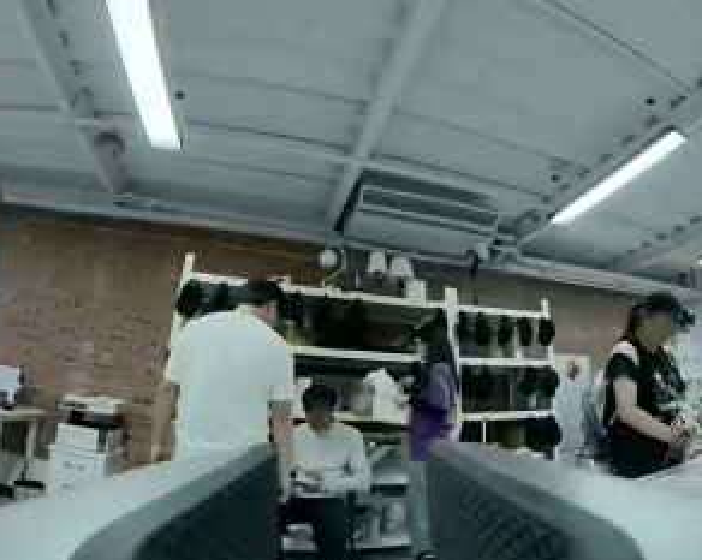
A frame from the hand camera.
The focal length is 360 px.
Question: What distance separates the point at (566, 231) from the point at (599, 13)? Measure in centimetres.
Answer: Looks like 261.7 centimetres.

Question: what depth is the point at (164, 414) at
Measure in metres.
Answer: I'd estimate 1.362 metres.

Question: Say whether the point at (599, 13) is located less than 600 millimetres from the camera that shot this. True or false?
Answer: false

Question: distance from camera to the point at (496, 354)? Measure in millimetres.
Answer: 2919 millimetres.

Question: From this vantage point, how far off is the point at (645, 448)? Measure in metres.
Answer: Estimated at 1.267 metres.

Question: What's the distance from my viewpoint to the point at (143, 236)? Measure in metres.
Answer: 3.066 metres, roughly.

